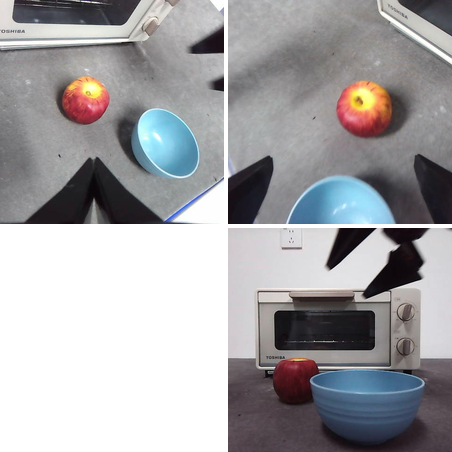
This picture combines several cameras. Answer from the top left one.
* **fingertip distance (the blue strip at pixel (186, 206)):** 32.5 cm
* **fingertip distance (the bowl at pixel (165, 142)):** 31.3 cm
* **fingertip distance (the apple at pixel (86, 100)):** 19.8 cm
